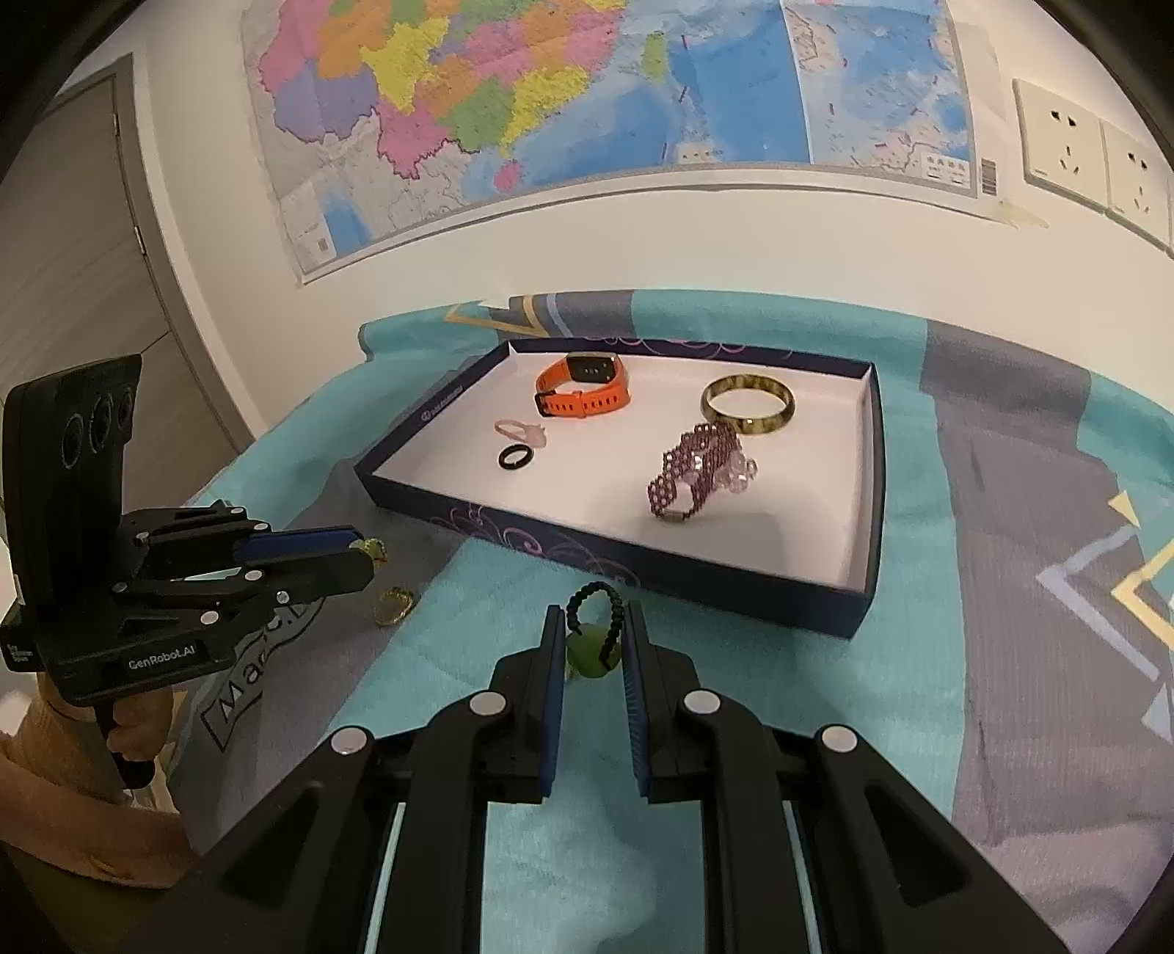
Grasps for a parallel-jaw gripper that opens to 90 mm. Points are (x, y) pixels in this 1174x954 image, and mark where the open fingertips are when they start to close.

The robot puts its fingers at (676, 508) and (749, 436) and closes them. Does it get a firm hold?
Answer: No

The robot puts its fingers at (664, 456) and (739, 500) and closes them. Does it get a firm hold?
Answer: Yes

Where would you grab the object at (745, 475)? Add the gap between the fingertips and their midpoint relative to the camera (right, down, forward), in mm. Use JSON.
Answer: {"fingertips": [[678, 426], [749, 523]], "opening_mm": 89, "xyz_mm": [64, -21, 233]}

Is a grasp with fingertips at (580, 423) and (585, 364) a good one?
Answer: No

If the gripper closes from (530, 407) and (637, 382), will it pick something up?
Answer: Yes

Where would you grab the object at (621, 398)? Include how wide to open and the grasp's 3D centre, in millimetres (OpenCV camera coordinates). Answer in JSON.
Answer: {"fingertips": [[531, 389], [643, 382]], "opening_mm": 88, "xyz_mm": [-4, -91, 326]}

